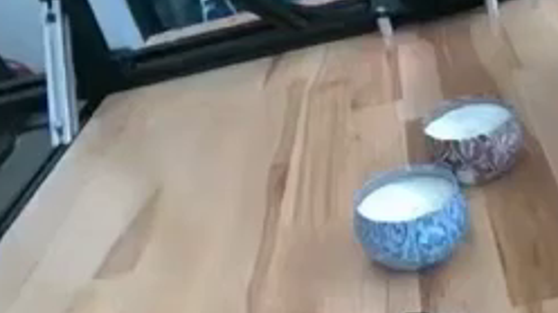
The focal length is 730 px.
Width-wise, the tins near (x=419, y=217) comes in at 0.061 meters.
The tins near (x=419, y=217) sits 0.382 meters from the camera.
